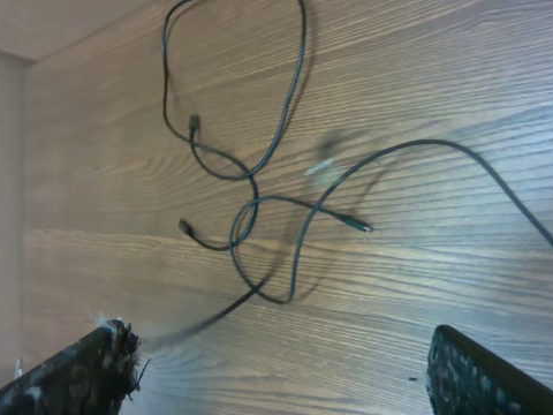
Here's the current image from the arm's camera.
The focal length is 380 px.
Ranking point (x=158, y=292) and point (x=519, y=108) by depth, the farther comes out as point (x=158, y=292).
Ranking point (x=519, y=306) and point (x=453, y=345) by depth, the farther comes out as point (x=519, y=306).
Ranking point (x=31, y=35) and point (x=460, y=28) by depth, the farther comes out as point (x=31, y=35).
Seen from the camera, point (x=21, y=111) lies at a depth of 89.2cm.
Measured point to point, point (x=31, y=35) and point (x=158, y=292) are 57.2cm apart.
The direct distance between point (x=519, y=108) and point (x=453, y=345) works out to 30.5cm.
